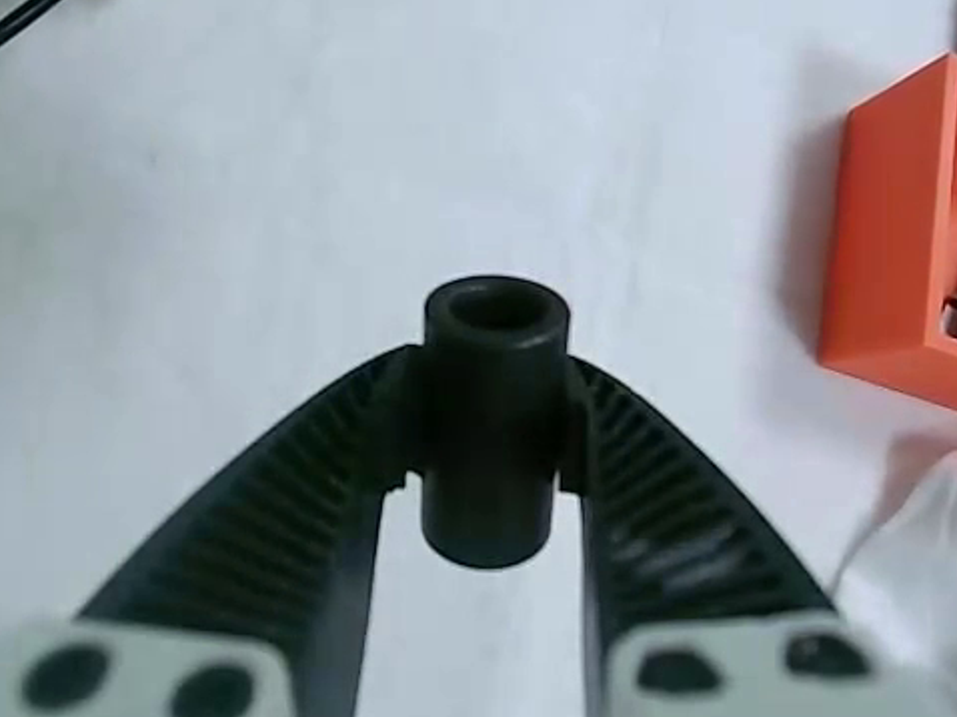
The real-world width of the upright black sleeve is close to 21 mm.
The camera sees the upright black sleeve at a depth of 122 mm.
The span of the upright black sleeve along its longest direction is 42 mm.
